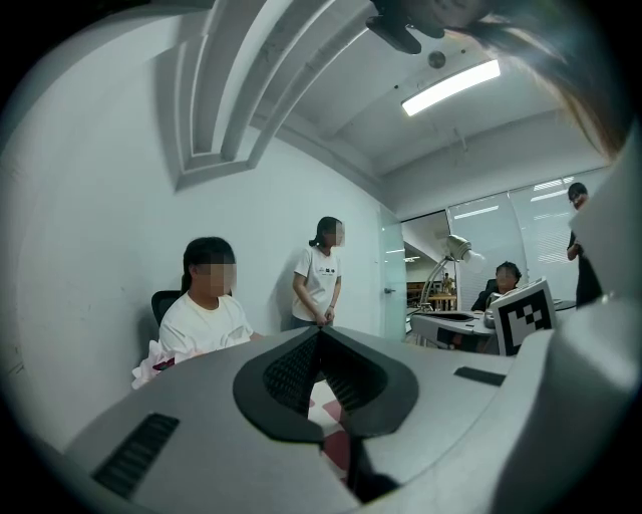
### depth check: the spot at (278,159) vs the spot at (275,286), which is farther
the spot at (278,159)

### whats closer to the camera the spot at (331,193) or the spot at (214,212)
the spot at (214,212)

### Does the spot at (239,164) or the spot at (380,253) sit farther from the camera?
the spot at (380,253)

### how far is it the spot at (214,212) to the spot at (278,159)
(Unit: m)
about 0.82 metres

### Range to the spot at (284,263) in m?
about 1.20 metres

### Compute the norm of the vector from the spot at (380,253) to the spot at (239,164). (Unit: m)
about 2.07 metres

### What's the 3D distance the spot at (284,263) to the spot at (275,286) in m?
about 0.20 metres

